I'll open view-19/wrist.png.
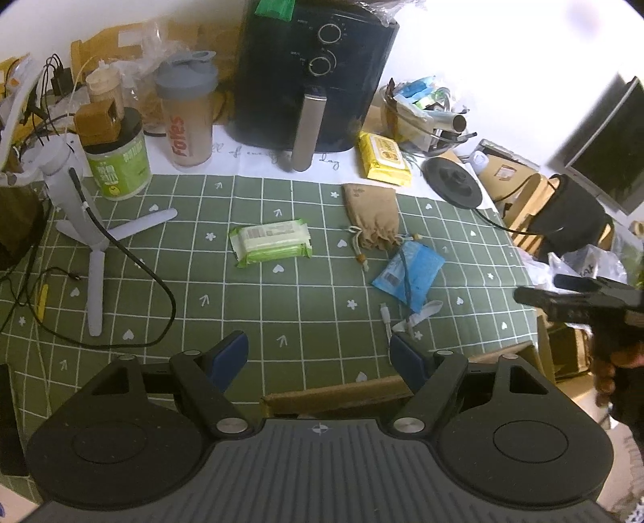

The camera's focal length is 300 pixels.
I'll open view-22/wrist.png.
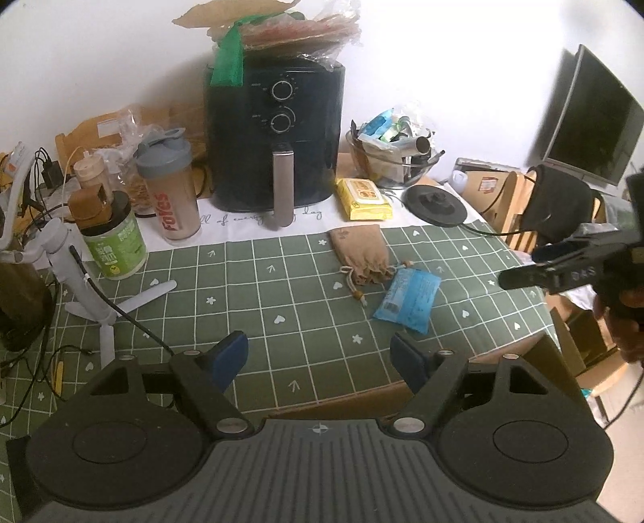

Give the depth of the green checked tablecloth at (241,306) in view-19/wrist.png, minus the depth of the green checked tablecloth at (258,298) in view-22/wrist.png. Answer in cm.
-6.9 cm

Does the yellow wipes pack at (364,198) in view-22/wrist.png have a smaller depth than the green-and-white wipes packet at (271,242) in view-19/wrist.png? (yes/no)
No

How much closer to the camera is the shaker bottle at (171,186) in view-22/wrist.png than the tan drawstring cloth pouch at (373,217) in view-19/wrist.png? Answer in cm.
6.0 cm

